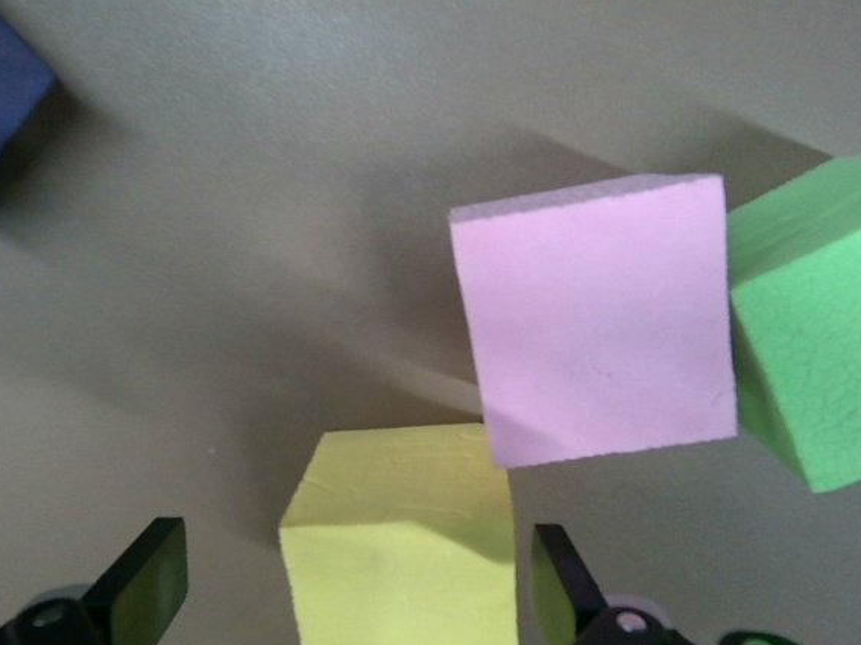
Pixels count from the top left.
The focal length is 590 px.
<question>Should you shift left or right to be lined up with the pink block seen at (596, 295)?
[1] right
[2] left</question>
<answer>[1]</answer>
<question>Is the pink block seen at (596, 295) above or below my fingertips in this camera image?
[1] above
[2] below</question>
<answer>[1]</answer>
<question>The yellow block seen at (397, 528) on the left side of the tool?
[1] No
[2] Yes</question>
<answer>[1]</answer>
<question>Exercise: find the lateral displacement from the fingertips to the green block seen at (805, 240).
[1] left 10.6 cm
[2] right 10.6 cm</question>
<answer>[2]</answer>
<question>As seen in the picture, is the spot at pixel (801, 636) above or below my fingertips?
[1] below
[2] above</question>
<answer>[1]</answer>
